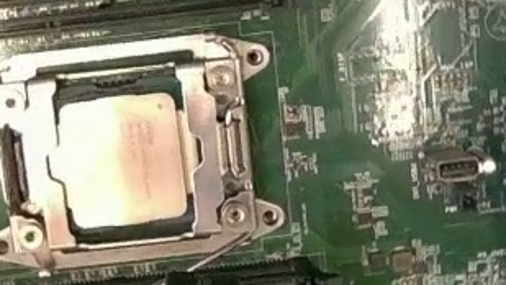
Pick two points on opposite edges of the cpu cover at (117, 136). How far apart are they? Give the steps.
True size ~ 7.6 cm
Opposite edges: (108, 45), (130, 264)
Size in the image = sqrt((130 - 108)**2 + (264 - 45)**2) = 220 px
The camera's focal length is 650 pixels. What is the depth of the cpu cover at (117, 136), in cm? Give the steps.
Depth = focal length * true size / size in the image = 650 * 7.6 / 220 = 22.5 cm
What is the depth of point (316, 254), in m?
0.226
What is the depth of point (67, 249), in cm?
22.1
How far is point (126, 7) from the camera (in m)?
0.215
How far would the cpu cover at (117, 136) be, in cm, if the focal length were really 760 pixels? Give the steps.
Depth = focal length * true size / size in the image = 760 * 7.6 / 220 = 26.3 cm
